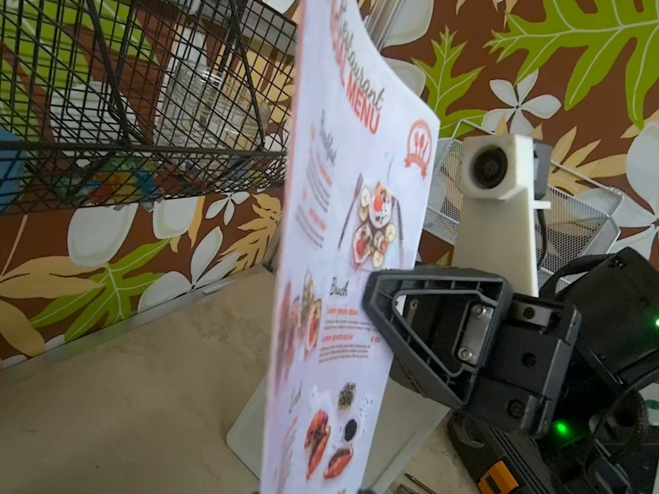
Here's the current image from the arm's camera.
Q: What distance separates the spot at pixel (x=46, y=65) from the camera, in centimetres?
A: Approx. 30.9 centimetres
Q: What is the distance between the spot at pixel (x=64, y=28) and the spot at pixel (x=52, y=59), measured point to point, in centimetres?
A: Approx. 2.3 centimetres
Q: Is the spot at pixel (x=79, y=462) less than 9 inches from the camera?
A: No
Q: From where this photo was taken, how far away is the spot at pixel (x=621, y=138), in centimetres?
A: Approx. 59.7 centimetres
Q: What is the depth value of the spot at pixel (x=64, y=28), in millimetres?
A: Approx. 309 millimetres
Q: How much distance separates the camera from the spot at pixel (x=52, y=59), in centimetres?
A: Approx. 31.0 centimetres
